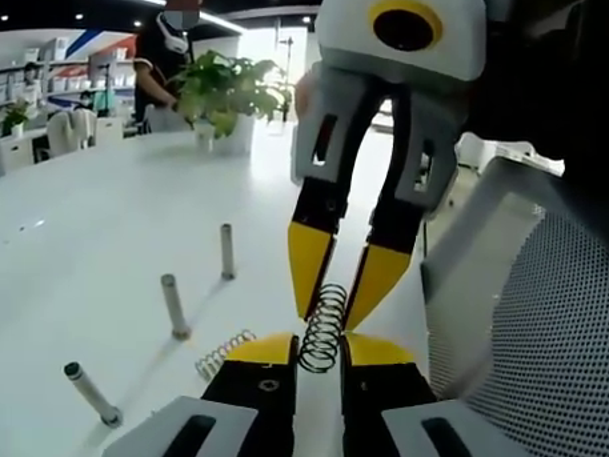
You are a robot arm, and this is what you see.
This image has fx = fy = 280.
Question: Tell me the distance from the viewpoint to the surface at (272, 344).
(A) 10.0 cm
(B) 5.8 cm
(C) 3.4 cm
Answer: A

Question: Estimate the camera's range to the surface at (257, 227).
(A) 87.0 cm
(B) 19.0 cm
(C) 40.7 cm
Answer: C

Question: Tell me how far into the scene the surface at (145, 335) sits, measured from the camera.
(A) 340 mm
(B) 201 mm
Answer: B

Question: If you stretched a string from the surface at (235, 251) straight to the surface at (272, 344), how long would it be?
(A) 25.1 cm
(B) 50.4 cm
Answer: A

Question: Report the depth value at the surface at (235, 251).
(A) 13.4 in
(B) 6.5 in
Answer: A

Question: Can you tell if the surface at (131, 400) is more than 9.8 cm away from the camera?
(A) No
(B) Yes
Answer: B

